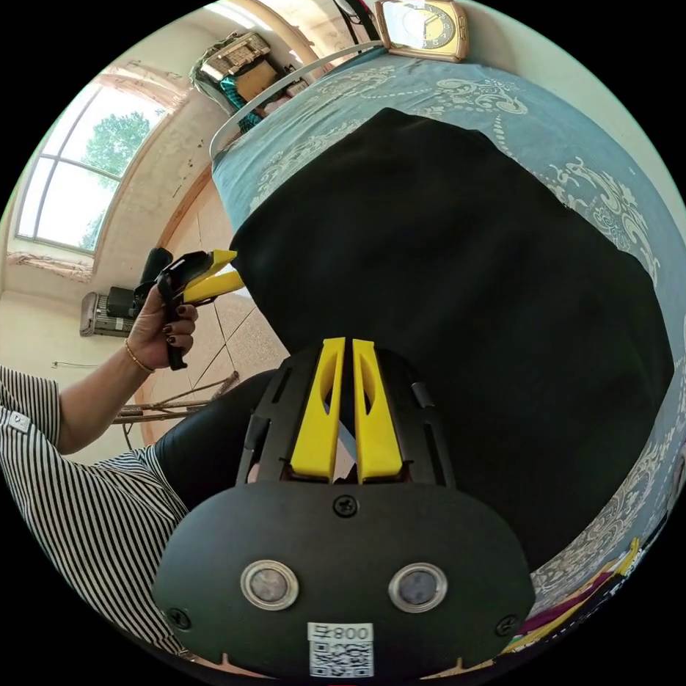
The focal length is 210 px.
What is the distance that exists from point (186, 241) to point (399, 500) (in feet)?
9.45

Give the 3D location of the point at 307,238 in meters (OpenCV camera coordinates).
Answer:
(-0.045, -0.131, 0.240)

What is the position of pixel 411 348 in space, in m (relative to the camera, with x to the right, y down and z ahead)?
(0.064, 0.004, 0.184)

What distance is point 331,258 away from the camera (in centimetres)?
22.7

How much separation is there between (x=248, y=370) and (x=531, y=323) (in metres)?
1.28

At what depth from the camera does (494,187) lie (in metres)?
0.16

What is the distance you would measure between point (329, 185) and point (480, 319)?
10.05 inches

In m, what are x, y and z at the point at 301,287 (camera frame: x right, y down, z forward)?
(-0.050, -0.066, 0.238)

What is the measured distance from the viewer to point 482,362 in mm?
158

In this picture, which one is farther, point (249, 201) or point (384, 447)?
point (249, 201)

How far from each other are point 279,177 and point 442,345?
1.604 ft

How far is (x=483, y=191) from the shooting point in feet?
0.53

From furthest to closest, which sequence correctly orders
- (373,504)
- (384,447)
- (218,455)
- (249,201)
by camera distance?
(249,201) > (218,455) > (384,447) > (373,504)

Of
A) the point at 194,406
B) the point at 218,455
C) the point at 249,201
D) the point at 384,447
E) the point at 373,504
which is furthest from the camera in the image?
the point at 194,406

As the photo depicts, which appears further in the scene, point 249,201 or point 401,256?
point 249,201

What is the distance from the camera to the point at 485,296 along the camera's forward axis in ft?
0.52

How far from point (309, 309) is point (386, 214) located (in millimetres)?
142

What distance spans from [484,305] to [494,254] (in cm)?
5.5

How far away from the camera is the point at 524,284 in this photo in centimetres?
14.4

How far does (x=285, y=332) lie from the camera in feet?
0.80

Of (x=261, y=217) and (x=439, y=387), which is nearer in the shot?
(x=439, y=387)

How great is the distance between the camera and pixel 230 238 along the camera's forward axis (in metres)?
1.40

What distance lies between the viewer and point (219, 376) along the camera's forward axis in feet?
4.26
